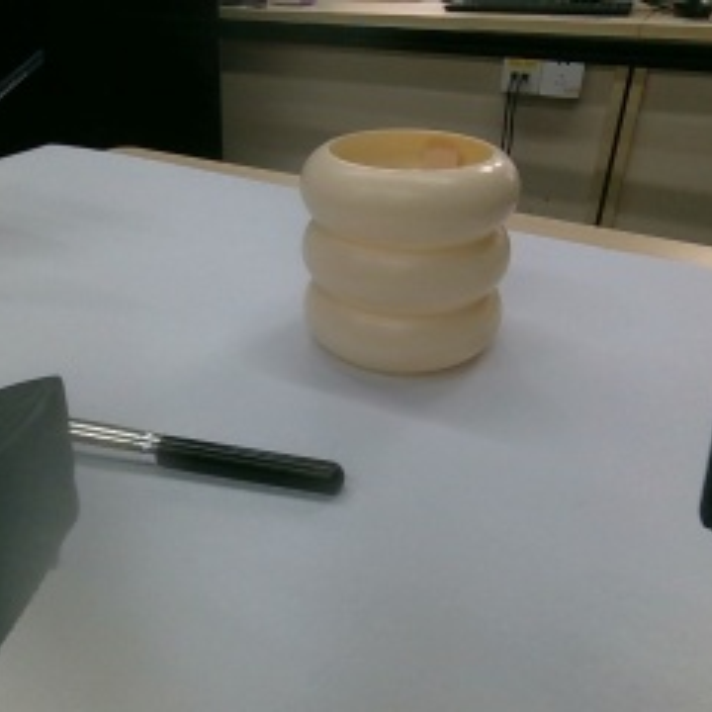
Prompt: Looking at the picture, what's the actual width of the cream ribbed holder?
Response: The true width of the cream ribbed holder is 9.6 centimeters.

